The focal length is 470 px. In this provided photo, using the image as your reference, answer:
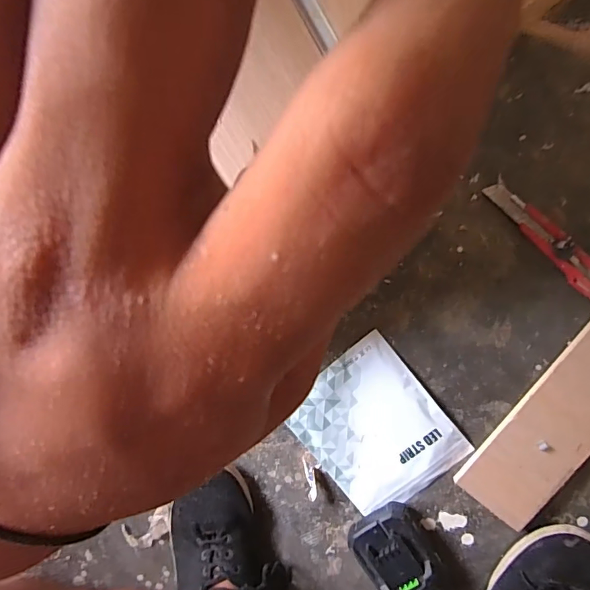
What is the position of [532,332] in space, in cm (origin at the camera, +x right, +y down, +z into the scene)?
(27.5, 4.4, 51.4)

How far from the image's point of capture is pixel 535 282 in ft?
1.70

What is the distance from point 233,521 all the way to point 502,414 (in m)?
0.34

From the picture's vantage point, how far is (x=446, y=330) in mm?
531

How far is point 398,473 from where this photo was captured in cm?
52.9

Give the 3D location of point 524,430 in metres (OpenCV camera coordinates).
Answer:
(0.261, 0.154, 0.491)

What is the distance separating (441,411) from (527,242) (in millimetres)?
217

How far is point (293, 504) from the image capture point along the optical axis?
55.8 centimetres

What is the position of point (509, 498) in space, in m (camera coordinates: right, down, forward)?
(0.250, 0.237, 0.494)

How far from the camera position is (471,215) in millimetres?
527

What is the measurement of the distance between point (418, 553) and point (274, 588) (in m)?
0.19

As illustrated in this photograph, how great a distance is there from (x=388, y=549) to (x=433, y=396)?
185 mm

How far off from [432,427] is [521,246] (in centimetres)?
23.0

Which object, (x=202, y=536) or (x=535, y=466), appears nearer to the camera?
(x=535, y=466)

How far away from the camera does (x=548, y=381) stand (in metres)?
0.49

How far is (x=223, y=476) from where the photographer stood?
54.9 centimetres

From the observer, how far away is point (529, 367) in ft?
1.68

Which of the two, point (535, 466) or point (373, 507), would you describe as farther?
point (373, 507)

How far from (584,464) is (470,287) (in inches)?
9.39

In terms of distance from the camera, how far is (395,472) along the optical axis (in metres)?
0.53

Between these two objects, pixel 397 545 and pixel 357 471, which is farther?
pixel 357 471
